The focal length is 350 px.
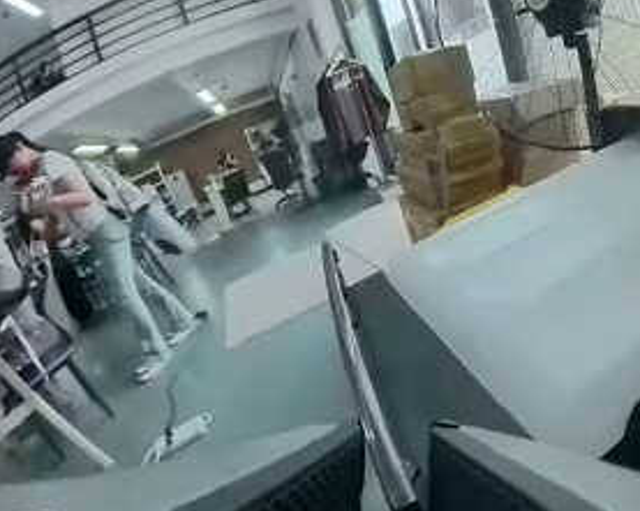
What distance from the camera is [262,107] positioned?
17.256 feet

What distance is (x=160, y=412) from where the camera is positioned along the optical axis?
5.482 ft

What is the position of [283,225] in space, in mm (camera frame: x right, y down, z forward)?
(-432, -344, 4084)

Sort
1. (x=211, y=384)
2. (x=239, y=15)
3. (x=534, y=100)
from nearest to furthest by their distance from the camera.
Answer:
(x=534, y=100) < (x=211, y=384) < (x=239, y=15)

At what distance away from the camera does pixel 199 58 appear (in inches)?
183.44

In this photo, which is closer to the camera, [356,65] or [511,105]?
[511,105]

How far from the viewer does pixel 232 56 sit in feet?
16.182

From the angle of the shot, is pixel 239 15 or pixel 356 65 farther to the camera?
pixel 239 15

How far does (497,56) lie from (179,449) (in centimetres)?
256.8

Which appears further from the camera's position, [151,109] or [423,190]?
[151,109]

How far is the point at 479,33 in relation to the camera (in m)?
1.744

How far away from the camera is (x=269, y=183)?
5.340 m

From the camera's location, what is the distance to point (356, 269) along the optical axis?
7.319 feet

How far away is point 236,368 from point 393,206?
80.83 inches

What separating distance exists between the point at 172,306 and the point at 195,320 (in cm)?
18.7

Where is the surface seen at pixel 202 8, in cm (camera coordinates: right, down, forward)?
(-190.0, -361.0, 458.8)

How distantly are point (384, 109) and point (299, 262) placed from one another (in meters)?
1.873

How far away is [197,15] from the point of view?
4.614m

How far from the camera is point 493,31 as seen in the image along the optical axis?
1623 millimetres

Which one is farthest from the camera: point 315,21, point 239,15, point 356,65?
point 239,15

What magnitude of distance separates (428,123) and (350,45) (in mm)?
3499

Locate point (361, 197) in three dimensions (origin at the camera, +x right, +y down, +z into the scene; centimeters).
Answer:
(46.3, -66.2, 394.4)

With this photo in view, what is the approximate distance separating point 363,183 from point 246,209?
1887 millimetres
